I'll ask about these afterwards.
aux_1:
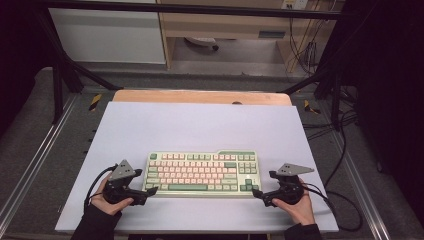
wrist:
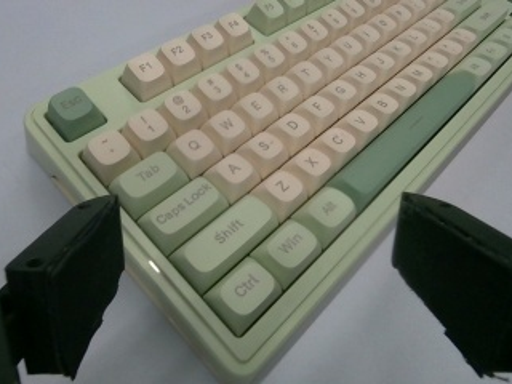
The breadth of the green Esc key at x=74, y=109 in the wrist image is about 1.8 centimeters.
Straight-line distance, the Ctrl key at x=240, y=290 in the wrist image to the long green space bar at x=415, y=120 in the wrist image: 12.3 centimeters.
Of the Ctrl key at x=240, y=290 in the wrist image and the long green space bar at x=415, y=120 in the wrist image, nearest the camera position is the Ctrl key.
